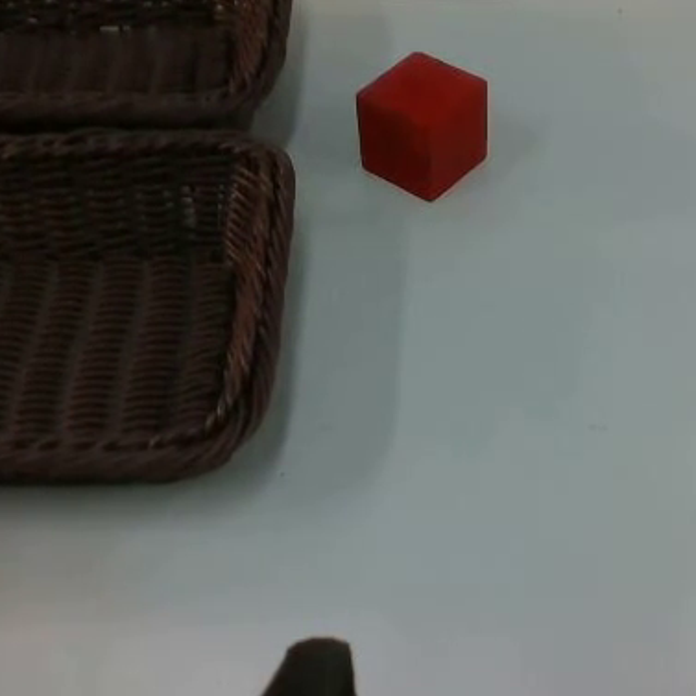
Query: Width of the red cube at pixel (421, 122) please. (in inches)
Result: roughly 3.1 in
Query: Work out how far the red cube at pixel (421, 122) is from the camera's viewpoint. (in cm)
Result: roughly 55.9 cm
